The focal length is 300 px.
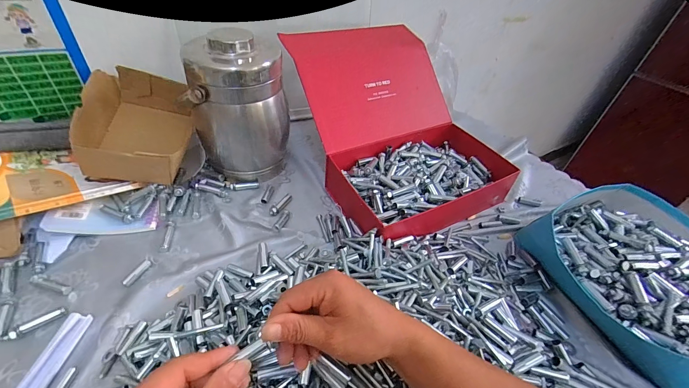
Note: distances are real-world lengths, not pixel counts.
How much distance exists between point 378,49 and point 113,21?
47.2 cm

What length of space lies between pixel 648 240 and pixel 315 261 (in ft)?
1.586

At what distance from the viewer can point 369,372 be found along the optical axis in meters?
0.310

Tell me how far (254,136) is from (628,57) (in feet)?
6.030

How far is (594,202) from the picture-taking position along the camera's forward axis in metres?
0.561

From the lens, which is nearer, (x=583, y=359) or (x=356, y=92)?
(x=583, y=359)

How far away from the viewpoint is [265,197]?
539 millimetres

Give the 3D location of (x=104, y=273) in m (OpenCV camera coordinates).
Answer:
(-0.331, 0.110, 0.420)

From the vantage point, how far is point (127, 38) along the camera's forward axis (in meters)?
0.530

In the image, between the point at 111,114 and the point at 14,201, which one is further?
the point at 111,114

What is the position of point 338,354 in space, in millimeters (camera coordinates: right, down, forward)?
(-5, 136, 258)

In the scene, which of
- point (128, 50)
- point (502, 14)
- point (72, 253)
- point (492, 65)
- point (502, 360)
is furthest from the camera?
point (492, 65)

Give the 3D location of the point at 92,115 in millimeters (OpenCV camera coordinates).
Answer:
(-400, -125, 484)

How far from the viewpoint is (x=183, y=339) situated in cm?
33.7

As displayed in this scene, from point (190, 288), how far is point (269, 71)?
13.38 inches

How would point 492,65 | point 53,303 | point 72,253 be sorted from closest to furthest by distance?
point 53,303
point 72,253
point 492,65

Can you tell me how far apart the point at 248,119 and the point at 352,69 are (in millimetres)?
225

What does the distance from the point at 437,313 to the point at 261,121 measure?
400mm

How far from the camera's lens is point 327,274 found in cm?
28.0

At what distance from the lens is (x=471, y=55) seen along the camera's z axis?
1077mm

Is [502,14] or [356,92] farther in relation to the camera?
[502,14]

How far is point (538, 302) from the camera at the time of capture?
43.8cm

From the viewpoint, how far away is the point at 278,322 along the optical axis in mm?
256
